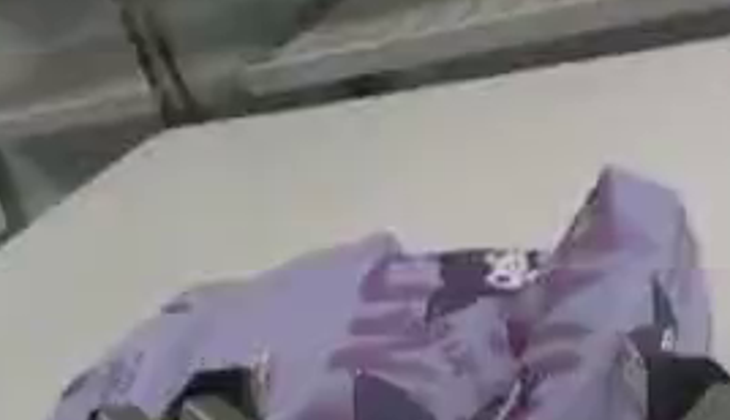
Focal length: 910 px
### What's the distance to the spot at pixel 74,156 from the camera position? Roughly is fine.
194cm

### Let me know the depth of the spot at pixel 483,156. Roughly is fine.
52cm

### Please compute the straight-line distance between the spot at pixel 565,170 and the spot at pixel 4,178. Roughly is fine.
179cm

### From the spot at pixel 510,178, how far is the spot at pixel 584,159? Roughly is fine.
4cm

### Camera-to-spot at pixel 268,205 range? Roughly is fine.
57cm

